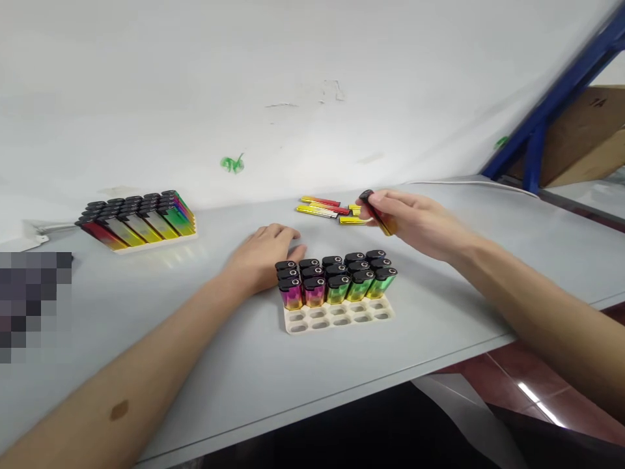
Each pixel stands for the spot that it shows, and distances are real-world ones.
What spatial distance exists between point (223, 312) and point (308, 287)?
3.81 inches

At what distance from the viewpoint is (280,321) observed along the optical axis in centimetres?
23.1

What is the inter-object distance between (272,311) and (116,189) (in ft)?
1.198

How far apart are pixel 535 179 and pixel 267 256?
0.652m

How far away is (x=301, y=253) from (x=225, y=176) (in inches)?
9.40

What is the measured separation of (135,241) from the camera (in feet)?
0.993

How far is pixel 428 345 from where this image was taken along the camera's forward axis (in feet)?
0.697

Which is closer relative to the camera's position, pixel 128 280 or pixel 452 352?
pixel 452 352

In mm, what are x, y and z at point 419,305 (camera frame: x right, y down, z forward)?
(126, 110, 245)

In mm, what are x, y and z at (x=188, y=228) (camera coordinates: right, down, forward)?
(-193, -12, 321)

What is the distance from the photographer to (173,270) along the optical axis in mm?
313

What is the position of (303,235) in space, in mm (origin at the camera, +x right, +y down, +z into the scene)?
(-15, 3, 356)

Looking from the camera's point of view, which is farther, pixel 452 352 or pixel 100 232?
pixel 100 232

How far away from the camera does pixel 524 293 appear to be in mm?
198

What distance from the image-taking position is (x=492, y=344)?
0.218 meters

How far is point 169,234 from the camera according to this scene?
31.3 centimetres

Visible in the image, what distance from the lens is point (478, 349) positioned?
0.215 metres

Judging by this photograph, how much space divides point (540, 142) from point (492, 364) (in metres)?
0.983

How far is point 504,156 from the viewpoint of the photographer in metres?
0.513

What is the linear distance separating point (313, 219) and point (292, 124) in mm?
205
